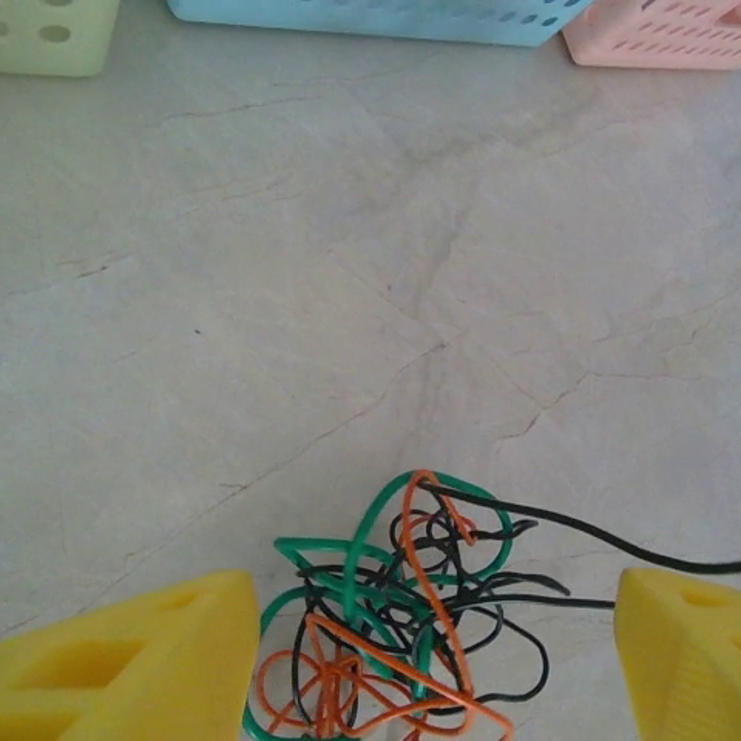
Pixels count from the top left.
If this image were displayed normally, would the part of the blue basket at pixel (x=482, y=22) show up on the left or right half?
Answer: right
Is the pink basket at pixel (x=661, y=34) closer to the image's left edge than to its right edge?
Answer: no
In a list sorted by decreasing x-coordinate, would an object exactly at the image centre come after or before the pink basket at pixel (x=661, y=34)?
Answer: after
